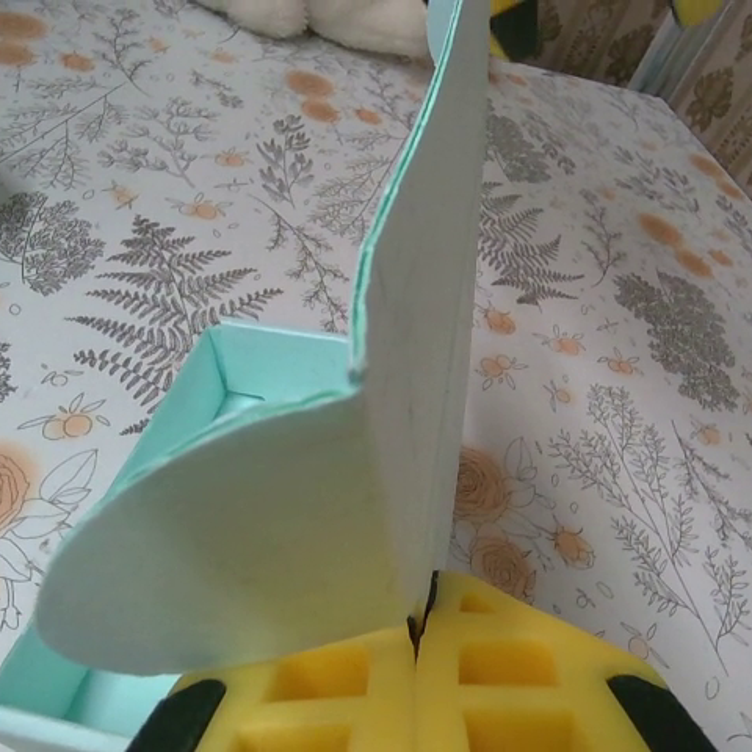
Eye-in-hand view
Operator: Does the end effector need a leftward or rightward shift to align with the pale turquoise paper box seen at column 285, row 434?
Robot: Left
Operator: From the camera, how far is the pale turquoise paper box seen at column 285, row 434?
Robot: 2.0 in
